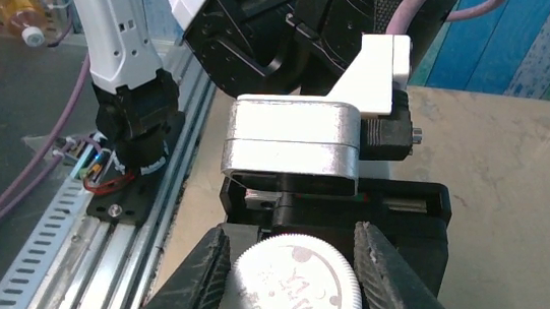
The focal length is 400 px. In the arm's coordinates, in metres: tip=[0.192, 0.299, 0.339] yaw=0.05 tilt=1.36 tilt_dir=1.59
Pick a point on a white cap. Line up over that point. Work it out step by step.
White cap: pixel (292, 295)
Spot straight below the gripper: (295, 247)
Offset right in the picture ~ -0.002 m
Offset up in the picture ~ -0.015 m
Picture right, in the arm's axes = (cos(yaw), sin(yaw)) = (cos(0.05), sin(0.05)) = (0.999, 0.050)
Picture up, in the arm's axes = (-sin(yaw), cos(yaw)) = (-0.050, 0.999)
Move = offset right * picture right + offset up * picture up = -0.002 * (0.999, 0.050) + (-0.015) * (-0.050, 0.999) = (-0.001, -0.015) m
Goal = tip + move = (0.192, 0.299) + (-0.001, -0.015) = (0.191, 0.284) m
Length of the move = sqrt((-0.001)**2 + (-0.015)**2) = 0.015 m
Lined up before moving (within 0.02 m)? 0.015 < 0.02, so yes
